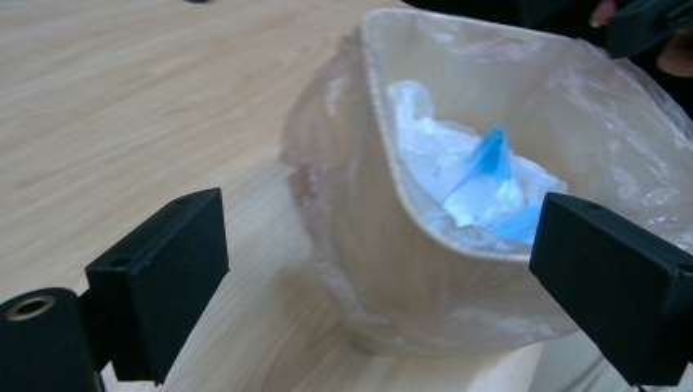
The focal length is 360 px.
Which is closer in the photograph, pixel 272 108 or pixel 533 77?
pixel 533 77

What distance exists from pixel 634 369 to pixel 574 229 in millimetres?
29

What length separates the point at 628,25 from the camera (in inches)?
6.57

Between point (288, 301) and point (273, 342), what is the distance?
0.088 feet

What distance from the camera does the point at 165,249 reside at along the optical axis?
6.7 centimetres

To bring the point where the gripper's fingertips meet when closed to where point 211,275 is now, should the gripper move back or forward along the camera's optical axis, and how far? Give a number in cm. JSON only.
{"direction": "back", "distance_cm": 2.7}

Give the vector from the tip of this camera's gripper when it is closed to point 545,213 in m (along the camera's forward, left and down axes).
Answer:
(-0.023, -0.040, -0.002)

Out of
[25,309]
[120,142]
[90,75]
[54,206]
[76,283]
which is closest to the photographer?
[25,309]

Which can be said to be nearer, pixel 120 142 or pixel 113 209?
pixel 113 209

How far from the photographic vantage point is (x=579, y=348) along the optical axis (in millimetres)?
245

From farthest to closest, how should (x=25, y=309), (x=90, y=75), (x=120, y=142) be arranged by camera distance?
(x=90, y=75), (x=120, y=142), (x=25, y=309)

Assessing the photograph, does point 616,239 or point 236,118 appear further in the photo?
point 236,118

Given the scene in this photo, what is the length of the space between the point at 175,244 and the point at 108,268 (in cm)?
1.4

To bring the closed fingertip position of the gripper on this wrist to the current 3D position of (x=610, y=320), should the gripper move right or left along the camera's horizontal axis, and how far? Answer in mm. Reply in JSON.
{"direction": "right", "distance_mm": 43}

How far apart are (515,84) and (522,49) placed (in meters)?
0.020

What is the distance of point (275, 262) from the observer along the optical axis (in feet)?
0.805

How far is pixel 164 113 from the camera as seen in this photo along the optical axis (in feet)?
1.017

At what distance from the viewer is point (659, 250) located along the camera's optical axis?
0.212 ft

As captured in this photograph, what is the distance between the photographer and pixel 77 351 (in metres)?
0.053

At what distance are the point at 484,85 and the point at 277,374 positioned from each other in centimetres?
21.5

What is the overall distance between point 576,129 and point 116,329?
243mm

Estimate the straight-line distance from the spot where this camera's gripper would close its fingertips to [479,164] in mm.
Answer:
107

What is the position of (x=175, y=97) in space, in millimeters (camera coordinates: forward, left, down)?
(325, 156, -91)

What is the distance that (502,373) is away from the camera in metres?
0.228

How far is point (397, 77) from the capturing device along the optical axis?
0.212 m

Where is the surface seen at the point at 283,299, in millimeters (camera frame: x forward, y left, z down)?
(231, 40, 68)

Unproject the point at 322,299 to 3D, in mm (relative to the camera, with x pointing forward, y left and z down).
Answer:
(236, 15, 70)
